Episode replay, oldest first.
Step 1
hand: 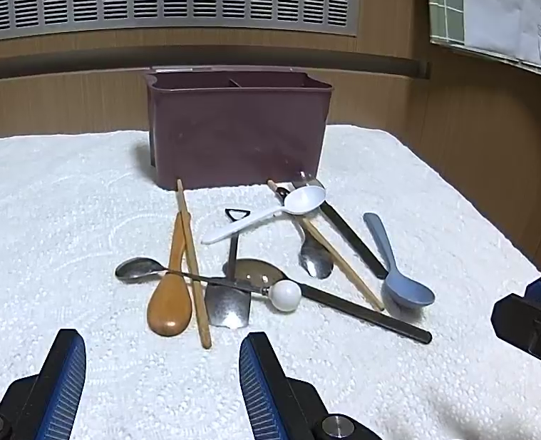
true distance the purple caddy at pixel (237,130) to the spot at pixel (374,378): 10.4 inches.
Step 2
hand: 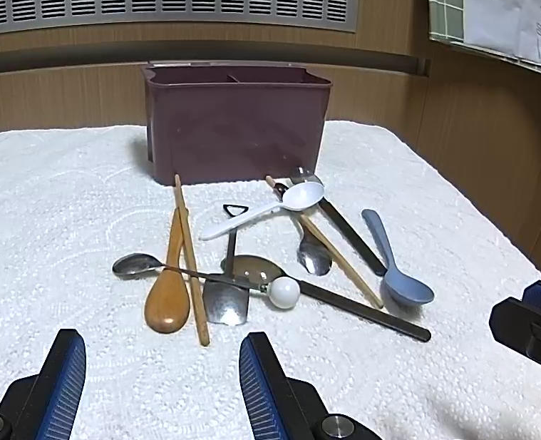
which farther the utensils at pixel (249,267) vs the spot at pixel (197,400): The utensils at pixel (249,267).
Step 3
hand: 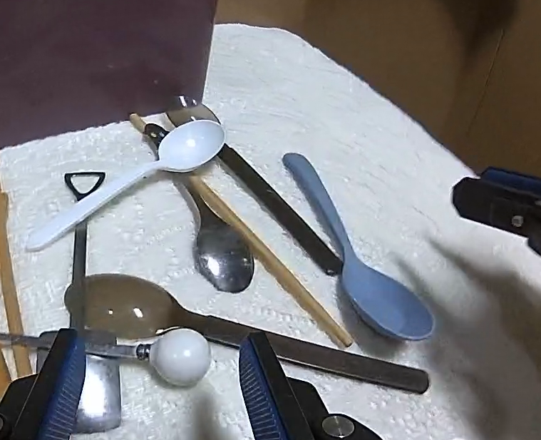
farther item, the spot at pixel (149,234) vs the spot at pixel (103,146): The spot at pixel (103,146).
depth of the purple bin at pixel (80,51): 9.0 inches.
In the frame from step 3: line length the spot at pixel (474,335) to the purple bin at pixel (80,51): 10.7 inches.
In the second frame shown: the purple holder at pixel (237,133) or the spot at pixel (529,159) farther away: The spot at pixel (529,159).
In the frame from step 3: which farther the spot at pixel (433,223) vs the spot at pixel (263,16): The spot at pixel (263,16).
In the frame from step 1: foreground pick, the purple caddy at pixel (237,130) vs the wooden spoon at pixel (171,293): The wooden spoon.
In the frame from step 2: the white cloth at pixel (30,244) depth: 12.4 inches.
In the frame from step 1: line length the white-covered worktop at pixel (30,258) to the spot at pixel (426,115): 24.8 inches.
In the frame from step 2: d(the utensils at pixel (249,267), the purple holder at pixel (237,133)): 6.0 inches.
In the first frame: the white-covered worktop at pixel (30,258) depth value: 12.1 inches.
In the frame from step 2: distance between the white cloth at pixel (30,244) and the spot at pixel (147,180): 5.8 inches.
